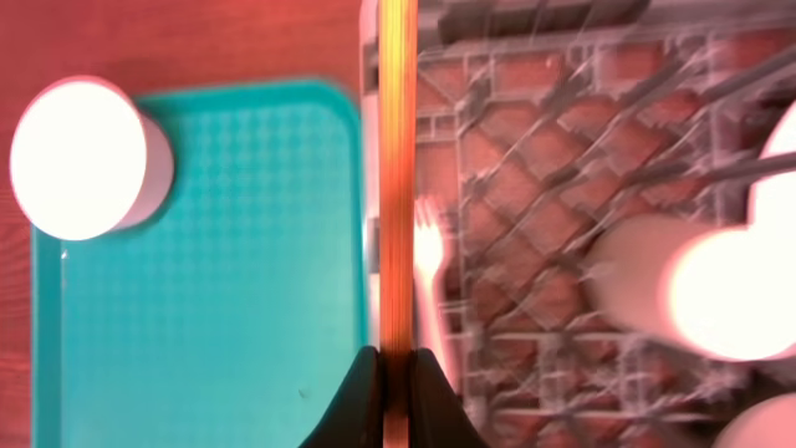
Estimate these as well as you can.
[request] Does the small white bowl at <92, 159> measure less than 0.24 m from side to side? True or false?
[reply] True
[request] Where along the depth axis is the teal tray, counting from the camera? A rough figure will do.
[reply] About 0.34 m.
